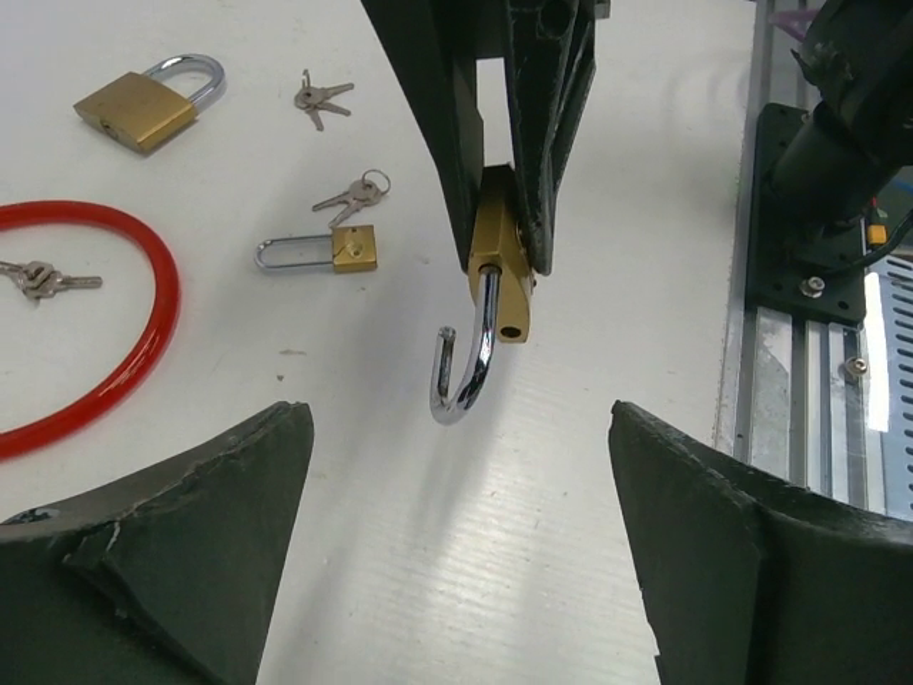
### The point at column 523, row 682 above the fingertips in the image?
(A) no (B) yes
(A) no

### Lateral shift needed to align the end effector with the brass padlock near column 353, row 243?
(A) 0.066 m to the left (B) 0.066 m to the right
(A) 0.066 m to the left

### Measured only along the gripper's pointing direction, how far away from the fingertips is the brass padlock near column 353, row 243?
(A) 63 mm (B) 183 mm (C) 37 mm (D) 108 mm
(B) 183 mm

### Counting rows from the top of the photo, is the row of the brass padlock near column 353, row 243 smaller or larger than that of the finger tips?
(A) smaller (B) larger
(A) smaller

